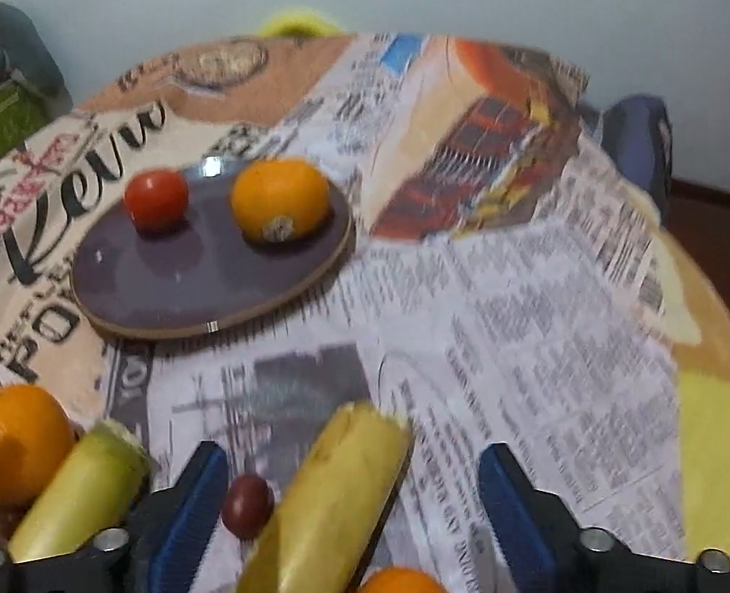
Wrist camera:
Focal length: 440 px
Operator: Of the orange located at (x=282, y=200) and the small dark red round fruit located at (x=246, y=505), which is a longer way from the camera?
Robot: The orange.
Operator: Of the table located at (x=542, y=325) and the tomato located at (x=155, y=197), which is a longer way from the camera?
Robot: The tomato.
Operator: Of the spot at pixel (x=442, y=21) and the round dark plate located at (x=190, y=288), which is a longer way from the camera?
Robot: The spot at pixel (x=442, y=21).
